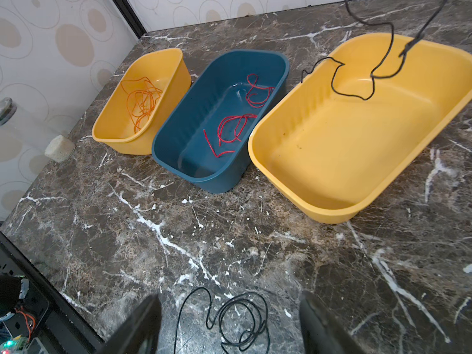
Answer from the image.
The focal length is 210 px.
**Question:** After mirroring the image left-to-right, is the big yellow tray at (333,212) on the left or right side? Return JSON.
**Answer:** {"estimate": "left"}

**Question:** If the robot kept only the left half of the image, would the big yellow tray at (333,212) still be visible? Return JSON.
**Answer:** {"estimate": "no"}

